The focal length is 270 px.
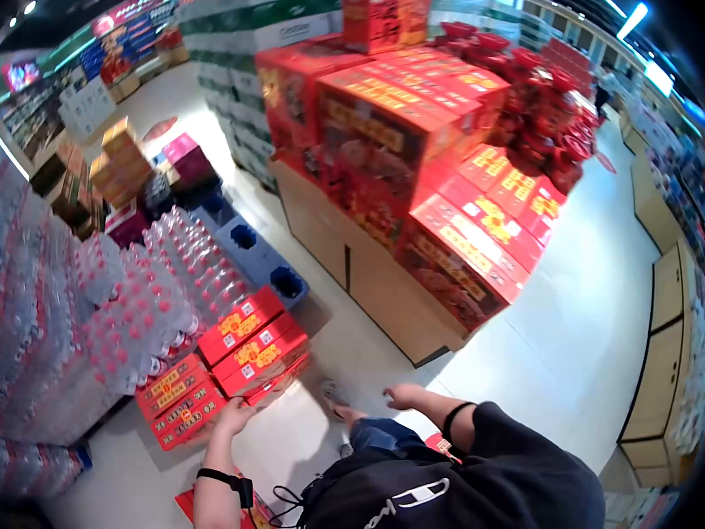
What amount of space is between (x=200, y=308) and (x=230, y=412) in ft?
2.402

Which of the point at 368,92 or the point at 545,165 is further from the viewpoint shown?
the point at 545,165

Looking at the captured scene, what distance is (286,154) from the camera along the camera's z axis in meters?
1.167

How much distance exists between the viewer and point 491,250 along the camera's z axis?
692 mm

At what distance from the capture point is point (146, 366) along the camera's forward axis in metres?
0.775

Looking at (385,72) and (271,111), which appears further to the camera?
(271,111)

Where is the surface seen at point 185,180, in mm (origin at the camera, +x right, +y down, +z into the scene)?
(-1219, -640, 1677)

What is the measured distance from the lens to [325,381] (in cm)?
130.8

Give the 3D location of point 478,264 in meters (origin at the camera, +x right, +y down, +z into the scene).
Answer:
(0.332, -0.002, 0.663)

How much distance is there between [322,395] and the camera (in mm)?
1275

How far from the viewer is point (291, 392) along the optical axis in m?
1.307

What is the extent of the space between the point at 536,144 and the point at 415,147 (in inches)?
32.29

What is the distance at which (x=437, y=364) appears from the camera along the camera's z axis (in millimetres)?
1400

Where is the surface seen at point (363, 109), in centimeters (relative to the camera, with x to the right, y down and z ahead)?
(3.5, -38.0, 59.2)

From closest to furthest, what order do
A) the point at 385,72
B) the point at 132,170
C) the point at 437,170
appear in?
the point at 385,72 → the point at 437,170 → the point at 132,170

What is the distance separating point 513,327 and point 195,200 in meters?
2.481

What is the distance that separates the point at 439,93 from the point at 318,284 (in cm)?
133.4

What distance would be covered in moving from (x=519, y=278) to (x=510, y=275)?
0.047m

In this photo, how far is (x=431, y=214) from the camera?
0.747 m

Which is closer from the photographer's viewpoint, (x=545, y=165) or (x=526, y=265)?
(x=526, y=265)

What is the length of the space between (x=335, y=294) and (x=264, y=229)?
70.1 cm

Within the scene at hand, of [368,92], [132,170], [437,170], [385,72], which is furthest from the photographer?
[132,170]

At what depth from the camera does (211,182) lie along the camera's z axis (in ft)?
5.922
